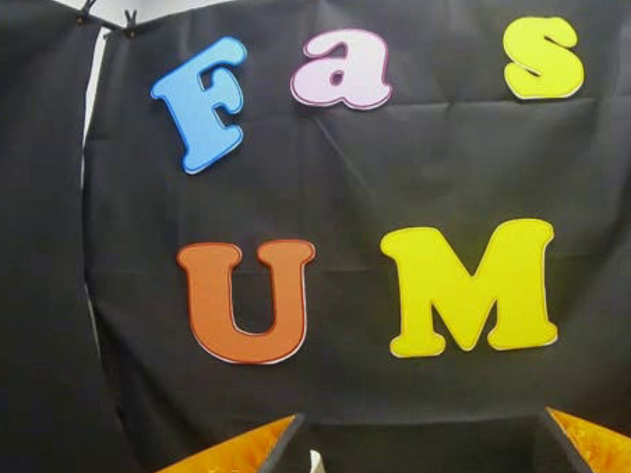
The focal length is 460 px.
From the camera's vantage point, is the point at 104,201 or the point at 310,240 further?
the point at 104,201

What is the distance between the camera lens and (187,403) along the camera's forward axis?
91.7 cm

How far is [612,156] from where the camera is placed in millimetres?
735

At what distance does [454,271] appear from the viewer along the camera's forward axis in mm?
808

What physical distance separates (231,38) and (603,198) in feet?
3.132

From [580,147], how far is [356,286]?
21.92 inches

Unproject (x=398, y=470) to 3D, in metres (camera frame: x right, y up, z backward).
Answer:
(0.138, -0.546, -0.787)

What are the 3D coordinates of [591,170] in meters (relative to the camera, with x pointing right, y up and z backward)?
(0.542, 0.151, -0.755)

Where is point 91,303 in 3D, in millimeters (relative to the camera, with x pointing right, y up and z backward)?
(-561, -182, -990)

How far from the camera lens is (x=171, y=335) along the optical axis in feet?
3.073

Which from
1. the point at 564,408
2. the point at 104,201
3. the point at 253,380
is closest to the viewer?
the point at 564,408

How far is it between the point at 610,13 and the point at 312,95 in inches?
29.44

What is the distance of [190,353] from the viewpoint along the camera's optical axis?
922mm

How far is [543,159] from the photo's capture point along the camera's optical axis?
30.86 inches

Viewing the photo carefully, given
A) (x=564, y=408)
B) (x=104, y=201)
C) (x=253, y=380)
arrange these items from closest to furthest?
(x=564, y=408)
(x=253, y=380)
(x=104, y=201)

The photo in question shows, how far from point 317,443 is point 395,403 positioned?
194 millimetres

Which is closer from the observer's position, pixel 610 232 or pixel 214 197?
pixel 610 232

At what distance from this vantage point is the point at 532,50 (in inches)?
31.63

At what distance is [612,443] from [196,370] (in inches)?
36.47

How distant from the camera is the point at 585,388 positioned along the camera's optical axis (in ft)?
2.311

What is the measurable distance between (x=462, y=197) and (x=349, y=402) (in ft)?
1.685

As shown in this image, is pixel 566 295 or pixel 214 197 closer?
pixel 566 295

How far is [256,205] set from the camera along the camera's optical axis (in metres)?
0.922
